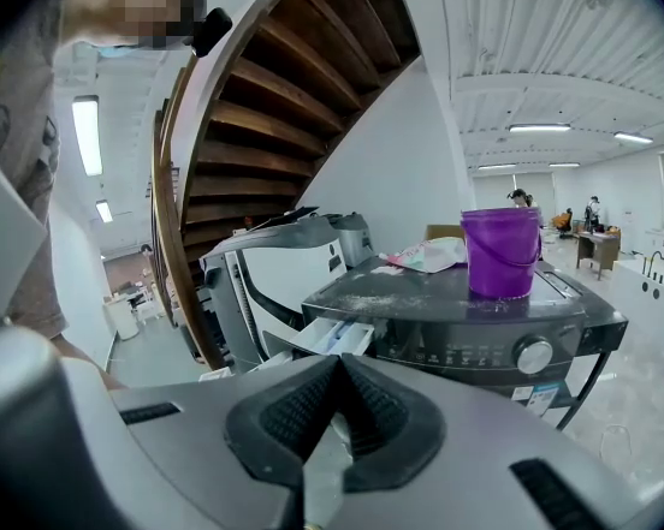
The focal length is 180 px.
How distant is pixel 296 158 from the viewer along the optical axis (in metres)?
1.59

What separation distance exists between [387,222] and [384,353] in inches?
54.78

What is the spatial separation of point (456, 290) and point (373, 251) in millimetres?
1312

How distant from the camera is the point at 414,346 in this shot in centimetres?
28.3

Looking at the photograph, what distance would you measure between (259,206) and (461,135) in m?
3.46

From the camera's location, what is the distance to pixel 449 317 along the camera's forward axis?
0.25m

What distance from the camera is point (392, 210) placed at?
1.49m

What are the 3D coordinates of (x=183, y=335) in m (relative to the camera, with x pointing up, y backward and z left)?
(-0.724, -1.538, 1.549)

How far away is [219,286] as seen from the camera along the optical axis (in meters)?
0.80

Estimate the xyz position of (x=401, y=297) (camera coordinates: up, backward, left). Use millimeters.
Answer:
(-70, -369, -148)

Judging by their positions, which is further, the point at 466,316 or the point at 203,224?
the point at 203,224

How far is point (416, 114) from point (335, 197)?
3.448 ft

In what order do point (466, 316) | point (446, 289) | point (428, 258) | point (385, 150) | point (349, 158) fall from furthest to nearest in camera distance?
point (349, 158) → point (385, 150) → point (428, 258) → point (446, 289) → point (466, 316)

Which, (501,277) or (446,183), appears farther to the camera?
(446,183)

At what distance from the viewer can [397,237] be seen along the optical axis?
60.42 inches

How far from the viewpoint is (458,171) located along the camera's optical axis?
4.129 feet

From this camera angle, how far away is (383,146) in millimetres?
1368

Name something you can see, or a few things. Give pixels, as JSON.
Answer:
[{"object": "open drawer", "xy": [327, 337]}]
